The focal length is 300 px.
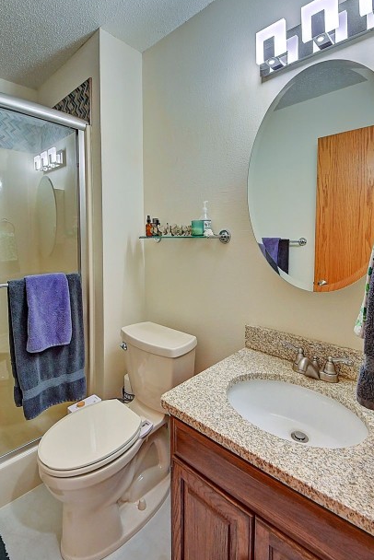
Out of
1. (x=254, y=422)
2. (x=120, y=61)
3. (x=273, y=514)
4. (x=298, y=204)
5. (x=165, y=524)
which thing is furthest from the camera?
(x=120, y=61)

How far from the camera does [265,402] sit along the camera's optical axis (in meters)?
1.07

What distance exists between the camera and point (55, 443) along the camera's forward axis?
1224 millimetres

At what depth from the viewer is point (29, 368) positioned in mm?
1453

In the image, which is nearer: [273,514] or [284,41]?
[273,514]

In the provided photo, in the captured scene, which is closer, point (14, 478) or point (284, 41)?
point (284, 41)

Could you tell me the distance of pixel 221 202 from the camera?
1.42 metres

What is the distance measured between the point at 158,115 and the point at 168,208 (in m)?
0.53

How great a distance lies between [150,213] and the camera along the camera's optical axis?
1.78m

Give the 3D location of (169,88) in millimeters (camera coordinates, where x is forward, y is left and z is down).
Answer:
(1607, 94, -1030)

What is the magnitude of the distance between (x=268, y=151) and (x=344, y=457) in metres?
1.08

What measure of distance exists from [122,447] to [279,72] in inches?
63.7

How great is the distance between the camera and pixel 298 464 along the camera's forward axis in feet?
2.14

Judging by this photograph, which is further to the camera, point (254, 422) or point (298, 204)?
point (298, 204)

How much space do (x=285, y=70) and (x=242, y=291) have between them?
89 centimetres

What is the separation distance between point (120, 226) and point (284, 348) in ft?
3.63

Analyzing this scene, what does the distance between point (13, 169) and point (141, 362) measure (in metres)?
1.40

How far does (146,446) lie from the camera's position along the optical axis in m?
1.50

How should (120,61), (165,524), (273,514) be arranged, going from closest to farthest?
(273,514) → (165,524) → (120,61)

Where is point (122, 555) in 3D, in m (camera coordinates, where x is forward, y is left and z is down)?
(1.25, 0.28, 1.18)

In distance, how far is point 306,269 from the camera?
1.15 m

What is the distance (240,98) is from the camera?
1303 millimetres

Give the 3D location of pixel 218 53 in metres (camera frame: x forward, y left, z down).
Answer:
(1.38, -0.14, -1.04)
